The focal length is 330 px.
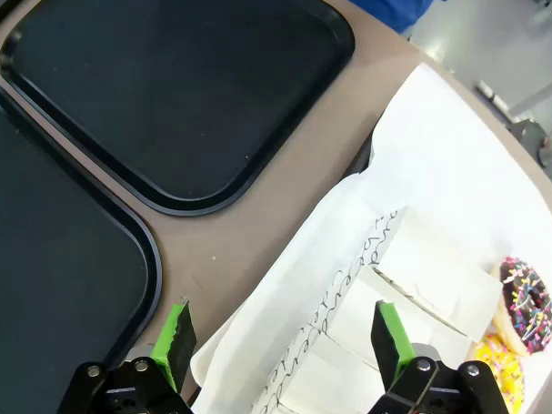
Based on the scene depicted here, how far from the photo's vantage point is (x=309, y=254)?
22.4 centimetres

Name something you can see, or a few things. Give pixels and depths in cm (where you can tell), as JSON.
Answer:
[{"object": "yellow donut", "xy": [494, 361]}, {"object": "chocolate sprinkled donut", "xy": [527, 301], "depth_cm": 21.8}]

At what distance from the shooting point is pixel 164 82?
0.271 metres

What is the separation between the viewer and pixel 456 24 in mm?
1260

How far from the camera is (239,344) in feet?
0.661

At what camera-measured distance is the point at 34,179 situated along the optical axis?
0.778ft

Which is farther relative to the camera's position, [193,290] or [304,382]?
[193,290]

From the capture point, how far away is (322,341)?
0.689 feet

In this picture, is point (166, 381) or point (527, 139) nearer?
point (166, 381)

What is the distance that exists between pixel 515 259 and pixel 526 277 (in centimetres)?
2.1

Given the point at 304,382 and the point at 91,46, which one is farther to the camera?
the point at 91,46

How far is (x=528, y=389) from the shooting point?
22.9 cm

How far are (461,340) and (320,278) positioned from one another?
0.406ft

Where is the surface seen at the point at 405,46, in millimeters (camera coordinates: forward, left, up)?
(324, -146, 183)

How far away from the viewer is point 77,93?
0.843 ft

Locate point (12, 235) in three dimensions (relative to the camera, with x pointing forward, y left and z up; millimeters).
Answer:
(225, 234, -23)

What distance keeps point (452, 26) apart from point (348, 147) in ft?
4.855

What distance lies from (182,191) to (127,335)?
0.124 metres
